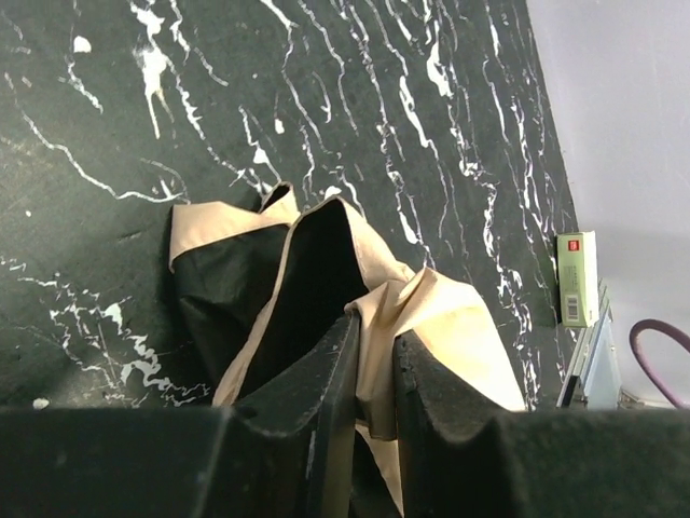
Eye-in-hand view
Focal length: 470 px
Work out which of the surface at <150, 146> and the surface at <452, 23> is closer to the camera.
the surface at <150, 146>
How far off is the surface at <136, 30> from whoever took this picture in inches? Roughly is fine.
7 inches
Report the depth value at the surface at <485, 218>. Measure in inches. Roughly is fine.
16 inches
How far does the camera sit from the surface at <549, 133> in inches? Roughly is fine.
21 inches
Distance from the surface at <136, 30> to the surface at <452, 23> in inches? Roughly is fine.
11 inches
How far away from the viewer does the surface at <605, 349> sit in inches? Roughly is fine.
28 inches
